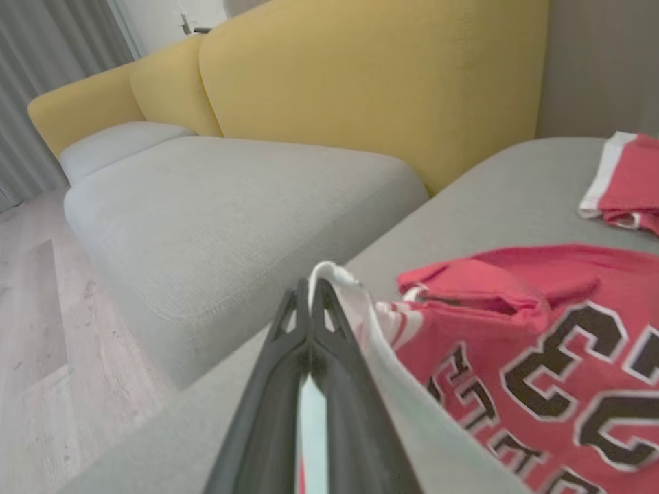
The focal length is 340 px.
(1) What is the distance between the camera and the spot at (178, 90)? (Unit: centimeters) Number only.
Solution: 151
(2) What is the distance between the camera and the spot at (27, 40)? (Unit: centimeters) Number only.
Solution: 232
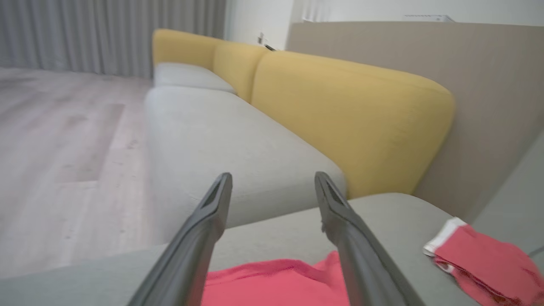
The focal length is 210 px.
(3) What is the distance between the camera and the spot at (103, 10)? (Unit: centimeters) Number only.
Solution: 234
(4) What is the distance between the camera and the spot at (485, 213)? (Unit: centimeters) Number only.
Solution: 84
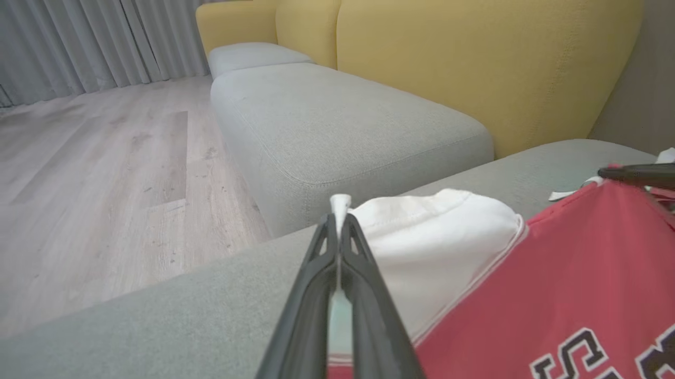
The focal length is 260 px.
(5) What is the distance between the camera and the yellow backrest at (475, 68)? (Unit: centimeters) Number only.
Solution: 68
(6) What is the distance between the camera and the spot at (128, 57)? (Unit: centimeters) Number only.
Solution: 250
